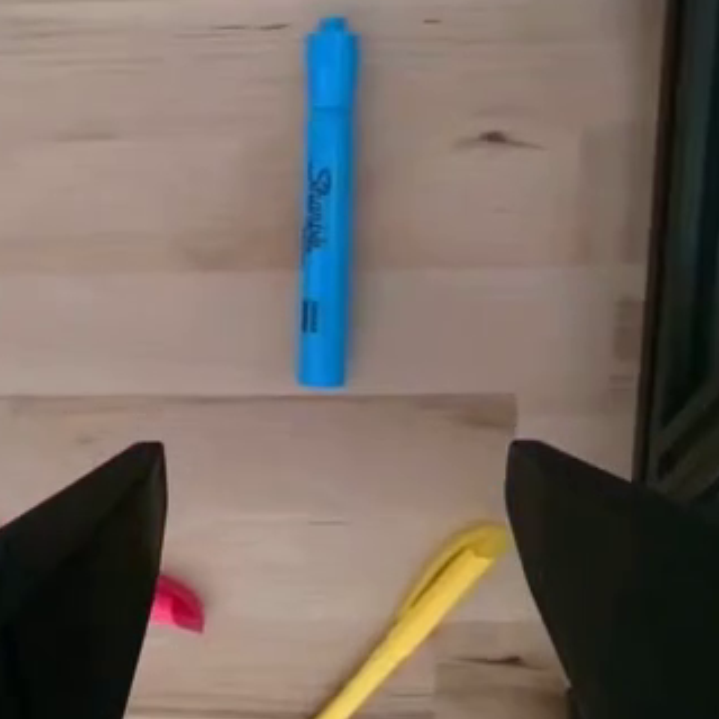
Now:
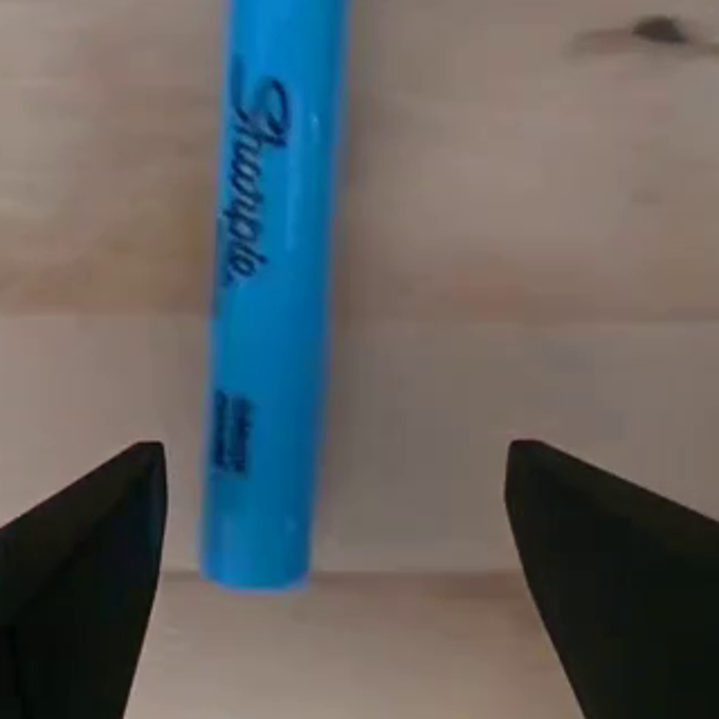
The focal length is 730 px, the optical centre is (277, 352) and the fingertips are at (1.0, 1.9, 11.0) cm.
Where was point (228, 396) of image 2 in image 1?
[307, 301]
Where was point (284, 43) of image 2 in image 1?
[328, 152]
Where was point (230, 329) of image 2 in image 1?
[309, 272]
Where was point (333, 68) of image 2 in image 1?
[348, 162]
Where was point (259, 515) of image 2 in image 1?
[324, 352]
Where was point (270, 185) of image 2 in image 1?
[324, 210]
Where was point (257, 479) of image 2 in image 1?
[323, 336]
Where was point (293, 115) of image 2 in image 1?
[332, 182]
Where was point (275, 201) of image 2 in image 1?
[326, 216]
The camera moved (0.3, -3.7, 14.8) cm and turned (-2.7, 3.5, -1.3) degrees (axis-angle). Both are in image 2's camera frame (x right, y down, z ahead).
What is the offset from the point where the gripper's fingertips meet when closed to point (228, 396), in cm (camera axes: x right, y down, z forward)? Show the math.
Same point in image 1: (307, 301)
Lens distortion: small
With the camera's turn undone = (307, 301) rotated by (2.7, -3.5, 1.3) degrees = (264, 267)
Shift in y = 267 - 396 = -129 px
Pixels from centre = 267 - 352 = -85 px
Depth = (focal length * move down - pixels from centre * move ahead) / shift = (730 * (-3.7) - (-85) * 14.8) / (-129) = (-2701 - (-1258)) / (-129) = -1443 / (-129) = 11.2 cm
Right of the camera = (x - centre x) * depth / focal length = (228 - 277) * 11.2 / 730 = -0.8 cm
Down from the camera = (y - centre y) * depth / focal length = (396 - 352) * 11.2 / 730 = 0.7 cm
Offset = (right, down, depth) - fingertips = (-0.8, 0.7, 11.2) - (1.0, 1.9, 11.0) = (-1.8, -1.2, 0.2) cm
If I closed now, would that point be between the fingertips? maybe
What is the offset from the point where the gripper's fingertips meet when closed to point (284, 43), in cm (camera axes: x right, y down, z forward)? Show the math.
Same point in image 1: (328, 152)
Lens distortion: small
With the camera's turn undone = (328, 152) rotated by (2.7, -3.5, 1.3) degrees = (289, 116)
Shift in y = 116 - 43 = 73 px
Pixels from centre = 116 - 352 = -236 px
Depth = (focal length * move down - pixels from centre * move ahead) / shift = (730 * (-3.7) - (-236) * 14.8) / 73 = (-2701 - (-3492.8)) / 73 = 791.8 / 73 = 10.8 cm
Right of the camera = (x - centre x) * depth / focal length = (284 - 277) * 10.8 / 730 = 0.1 cm
Down from the camera = (y - centre y) * depth / focal length = (43 - 352) * 10.8 / 730 = -4.6 cm
Offset = (right, down, depth) - fingertips = (0.1, -4.6, 10.8) - (1.0, 1.9, 11.0) = (-0.9, -6.5, -0.2) cm
If I closed now, would that point be between the fingertips? no
